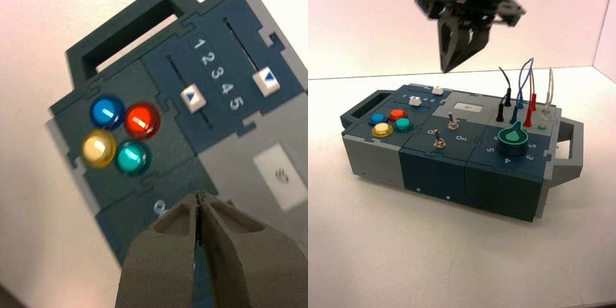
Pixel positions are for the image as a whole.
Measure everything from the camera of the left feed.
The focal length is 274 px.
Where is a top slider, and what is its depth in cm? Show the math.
Location: (266, 81)
Opposite edges: (259, 70), (273, 93)
Size in pixels = sqrt((273 - 259)^2 + (93 - 70)^2) = 27 px
Real size ≈ 2.0 cm
Depth = focal length * real size / size in pixels = 274 * 2.0 / 27 = 20.3 cm
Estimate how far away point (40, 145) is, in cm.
36.0
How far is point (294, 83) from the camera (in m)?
0.216
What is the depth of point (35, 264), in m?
0.359
